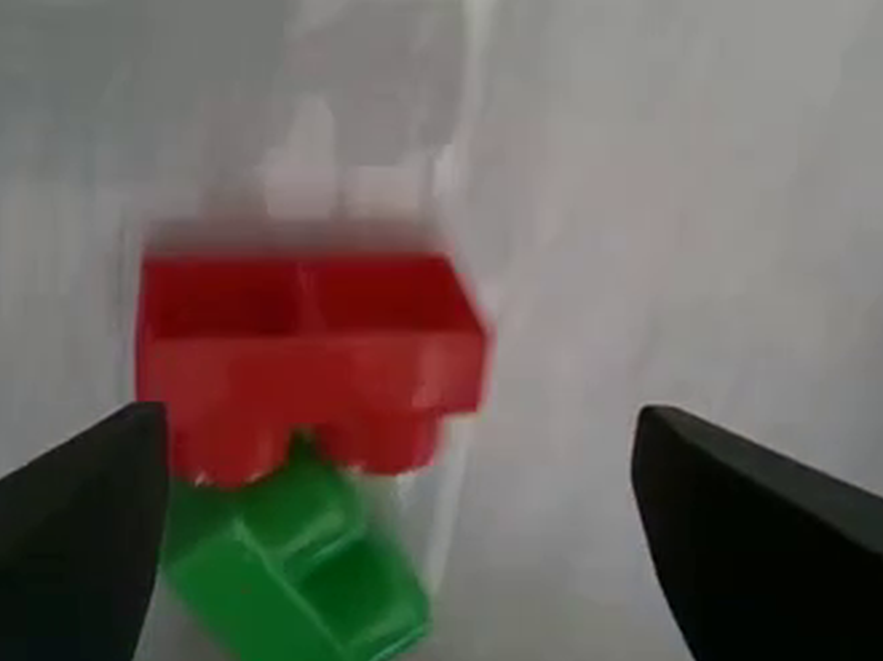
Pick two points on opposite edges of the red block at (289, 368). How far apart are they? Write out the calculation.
Actual size ~ 6.4 cm
Opposite edges: (137, 371), (482, 365)
Apparent size = sqrt((482 - 137)**2 + (371 - 365)**2) = 345 px
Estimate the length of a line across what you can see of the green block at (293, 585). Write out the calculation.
Actual size ~ 4.1 cm
Opposite edges: (220, 641), (370, 528)
Apparent size = sqrt((370 - 220)**2 + (641 - 528)**2) = 188 px
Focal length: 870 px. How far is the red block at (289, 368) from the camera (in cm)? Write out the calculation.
Depth = focal length * actual size / apparent size = 870 * 6.4 / 345 = 16.1 cm
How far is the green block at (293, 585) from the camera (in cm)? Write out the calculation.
Depth = focal length * actual size / apparent size = 870 * 4.1 / 188 = 19.0 cm
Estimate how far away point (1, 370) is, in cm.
18.4
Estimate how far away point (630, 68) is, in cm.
17.6
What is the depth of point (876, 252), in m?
0.201
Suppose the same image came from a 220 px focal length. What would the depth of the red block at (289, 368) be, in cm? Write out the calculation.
Depth = focal length * actual size / apparent size = 220 * 6.4 / 345 = 4.1 cm
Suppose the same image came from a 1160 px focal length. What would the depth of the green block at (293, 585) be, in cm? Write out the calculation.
Depth = focal length * actual size / apparent size = 1160 * 4.1 / 188 = 25.3 cm
